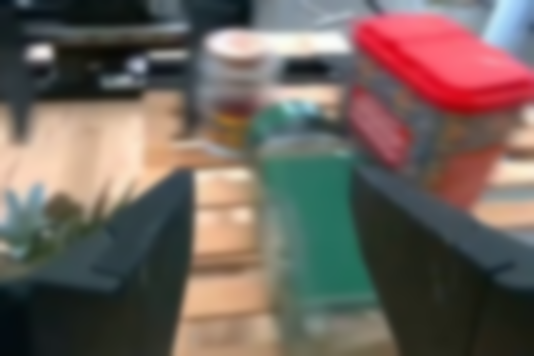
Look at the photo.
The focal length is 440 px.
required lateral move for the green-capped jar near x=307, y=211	Right
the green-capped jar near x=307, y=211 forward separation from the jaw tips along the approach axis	31 millimetres
